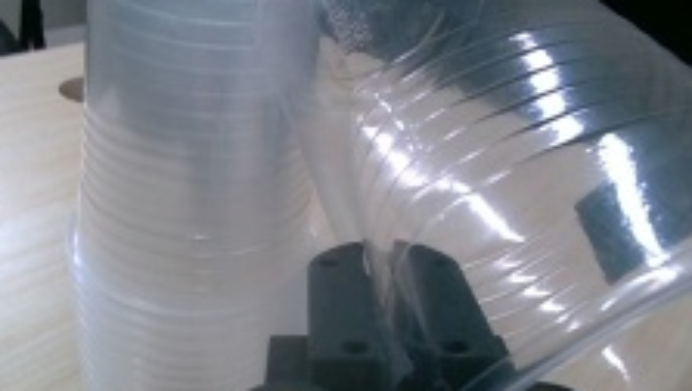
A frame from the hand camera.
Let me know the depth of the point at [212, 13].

roughly 5.7 inches

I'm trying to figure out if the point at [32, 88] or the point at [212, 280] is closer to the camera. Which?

the point at [212, 280]

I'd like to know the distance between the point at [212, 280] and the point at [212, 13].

roughly 2.5 inches

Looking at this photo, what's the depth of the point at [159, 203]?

roughly 6.2 inches

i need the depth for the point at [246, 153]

roughly 6.3 inches

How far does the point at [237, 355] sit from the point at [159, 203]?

roughly 1.9 inches

